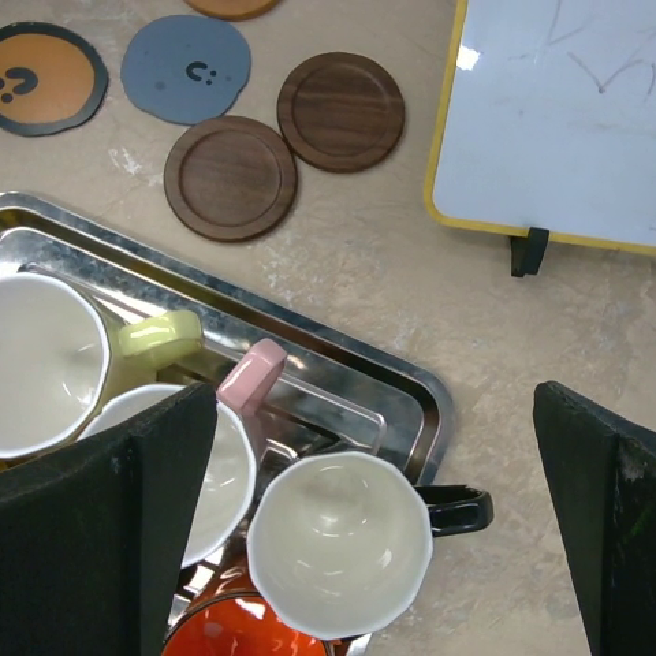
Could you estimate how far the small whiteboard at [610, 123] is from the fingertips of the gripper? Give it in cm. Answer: 27.1
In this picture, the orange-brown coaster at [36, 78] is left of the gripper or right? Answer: left
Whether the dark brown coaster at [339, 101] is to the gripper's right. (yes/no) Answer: No.
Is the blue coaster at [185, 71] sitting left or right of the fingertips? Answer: left
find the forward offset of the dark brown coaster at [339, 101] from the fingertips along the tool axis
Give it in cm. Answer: 28.7
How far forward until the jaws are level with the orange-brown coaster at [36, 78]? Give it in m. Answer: 0.287
